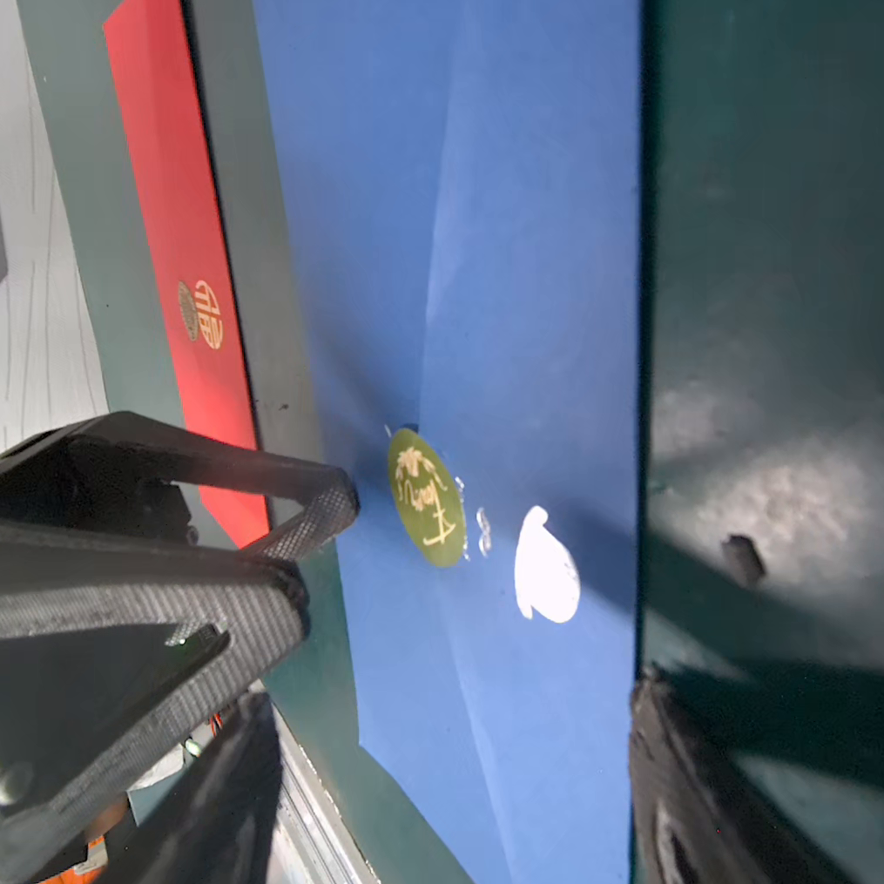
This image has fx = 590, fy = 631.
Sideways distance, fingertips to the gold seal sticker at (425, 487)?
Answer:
That's 5 millimetres to the left.
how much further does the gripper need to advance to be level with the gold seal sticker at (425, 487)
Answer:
49 millimetres.
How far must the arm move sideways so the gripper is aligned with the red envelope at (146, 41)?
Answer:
It comes to 112 millimetres to the left.
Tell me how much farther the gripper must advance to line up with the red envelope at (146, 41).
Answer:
About 186 millimetres along the axis.
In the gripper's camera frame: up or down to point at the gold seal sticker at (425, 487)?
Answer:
That's a move up.
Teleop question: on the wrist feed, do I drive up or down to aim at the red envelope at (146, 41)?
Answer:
Camera frame says up.
